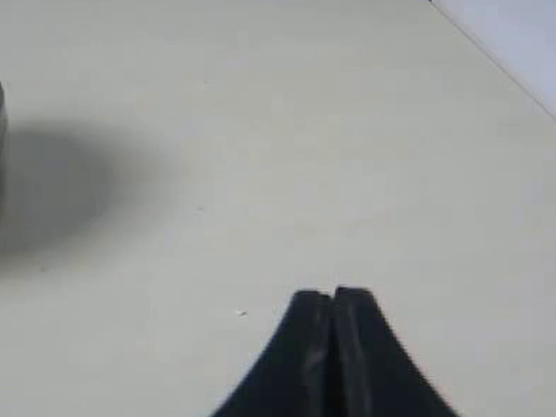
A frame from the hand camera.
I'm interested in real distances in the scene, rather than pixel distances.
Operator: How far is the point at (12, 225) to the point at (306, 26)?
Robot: 32.5 cm
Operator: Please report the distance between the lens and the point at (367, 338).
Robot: 9.8 cm
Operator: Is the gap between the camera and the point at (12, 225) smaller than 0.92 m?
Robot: yep
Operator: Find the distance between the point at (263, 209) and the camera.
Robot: 41.8 cm
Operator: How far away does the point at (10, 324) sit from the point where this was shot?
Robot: 34.3 cm
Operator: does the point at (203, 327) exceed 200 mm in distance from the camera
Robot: yep
